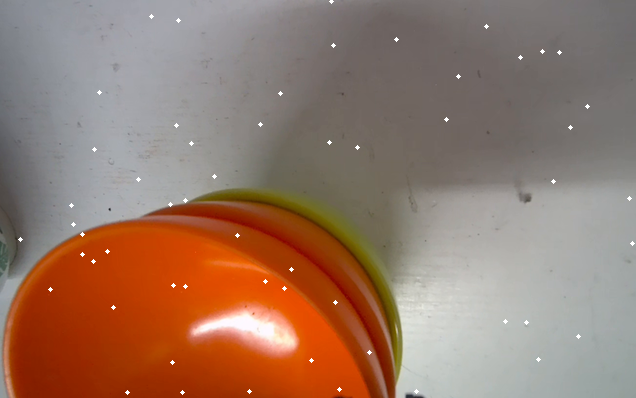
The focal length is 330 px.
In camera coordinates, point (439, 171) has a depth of 151 millimetres.
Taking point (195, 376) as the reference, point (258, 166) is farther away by 41 millimetres.
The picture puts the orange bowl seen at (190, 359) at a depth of 140 millimetres.
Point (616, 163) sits 126 millimetres from the camera.
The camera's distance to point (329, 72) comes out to 159 millimetres.
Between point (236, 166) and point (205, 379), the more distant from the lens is point (236, 166).
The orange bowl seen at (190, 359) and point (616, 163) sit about 198 millimetres from each other.
